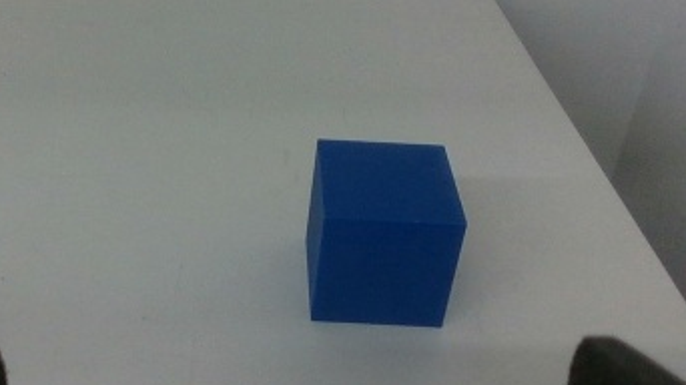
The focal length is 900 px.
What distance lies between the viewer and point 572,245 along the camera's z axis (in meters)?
0.397

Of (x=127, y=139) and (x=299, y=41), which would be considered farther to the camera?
(x=299, y=41)

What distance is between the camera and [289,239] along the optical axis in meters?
0.375

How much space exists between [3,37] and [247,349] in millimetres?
272

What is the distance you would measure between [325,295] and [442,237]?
47mm

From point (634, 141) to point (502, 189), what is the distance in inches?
13.15

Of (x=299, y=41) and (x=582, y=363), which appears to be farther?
(x=299, y=41)

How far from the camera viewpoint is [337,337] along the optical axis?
33.2 centimetres

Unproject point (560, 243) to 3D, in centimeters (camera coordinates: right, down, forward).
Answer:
(9.0, 2.1, 39.7)

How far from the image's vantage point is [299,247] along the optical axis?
372 millimetres

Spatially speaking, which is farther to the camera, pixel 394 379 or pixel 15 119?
pixel 15 119

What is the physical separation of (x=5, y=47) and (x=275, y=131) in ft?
0.543

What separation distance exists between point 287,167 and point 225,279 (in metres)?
0.085

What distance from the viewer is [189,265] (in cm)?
35.3

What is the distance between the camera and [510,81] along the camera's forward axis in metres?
0.515

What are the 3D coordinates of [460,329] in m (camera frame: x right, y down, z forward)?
(0.043, 0.051, 0.345)

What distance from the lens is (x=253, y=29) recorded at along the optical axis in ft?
1.756

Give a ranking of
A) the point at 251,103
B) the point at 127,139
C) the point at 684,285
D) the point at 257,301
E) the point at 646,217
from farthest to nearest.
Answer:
the point at 646,217, the point at 684,285, the point at 251,103, the point at 127,139, the point at 257,301

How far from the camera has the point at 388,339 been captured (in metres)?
0.334

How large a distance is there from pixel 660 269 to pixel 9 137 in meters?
0.290

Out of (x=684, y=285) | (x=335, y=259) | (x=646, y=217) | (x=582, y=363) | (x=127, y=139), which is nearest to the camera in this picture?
(x=582, y=363)

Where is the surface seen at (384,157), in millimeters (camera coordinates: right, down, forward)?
(15, -13, 340)

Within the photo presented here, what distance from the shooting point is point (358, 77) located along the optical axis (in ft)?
1.638
